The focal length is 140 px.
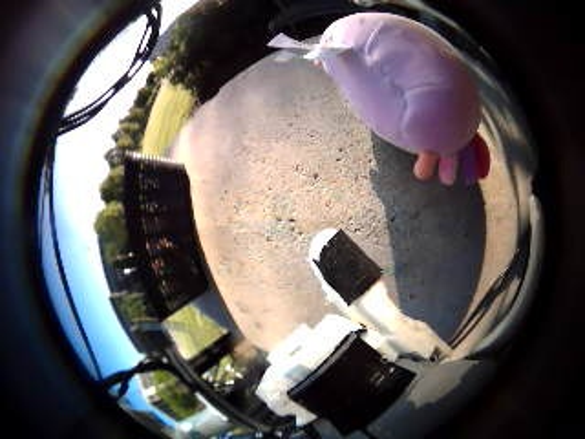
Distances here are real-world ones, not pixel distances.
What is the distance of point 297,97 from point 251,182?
0.123m

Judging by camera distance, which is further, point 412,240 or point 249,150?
point 249,150

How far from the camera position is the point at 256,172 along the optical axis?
170 millimetres

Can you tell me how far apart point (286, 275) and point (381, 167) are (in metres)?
0.158

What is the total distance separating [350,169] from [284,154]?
75 mm

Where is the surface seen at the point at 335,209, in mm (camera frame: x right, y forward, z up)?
(42, 130, 7)

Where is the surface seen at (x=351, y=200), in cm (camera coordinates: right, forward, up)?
(5.6, 12.2, 1.5)

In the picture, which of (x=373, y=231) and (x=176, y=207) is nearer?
(x=373, y=231)

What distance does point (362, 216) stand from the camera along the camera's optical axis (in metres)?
0.119

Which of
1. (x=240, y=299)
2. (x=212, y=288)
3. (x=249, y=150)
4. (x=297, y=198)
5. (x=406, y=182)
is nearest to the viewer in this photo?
(x=406, y=182)

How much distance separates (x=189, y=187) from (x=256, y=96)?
233 millimetres

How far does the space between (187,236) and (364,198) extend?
0.321m

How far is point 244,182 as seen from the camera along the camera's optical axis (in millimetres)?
182

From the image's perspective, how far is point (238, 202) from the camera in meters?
0.190

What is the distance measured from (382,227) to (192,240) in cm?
33.4

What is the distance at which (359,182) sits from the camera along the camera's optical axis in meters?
0.117

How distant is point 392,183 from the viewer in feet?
0.341

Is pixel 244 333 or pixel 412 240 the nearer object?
pixel 412 240

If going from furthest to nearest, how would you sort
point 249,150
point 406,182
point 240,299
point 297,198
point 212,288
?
point 212,288 → point 240,299 → point 249,150 → point 297,198 → point 406,182

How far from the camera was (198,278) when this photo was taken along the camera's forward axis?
25.2 centimetres

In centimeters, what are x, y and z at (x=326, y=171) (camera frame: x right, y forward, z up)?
(3.4, 13.1, 4.5)

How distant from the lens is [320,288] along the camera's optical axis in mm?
145

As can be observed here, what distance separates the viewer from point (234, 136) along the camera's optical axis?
18.7cm
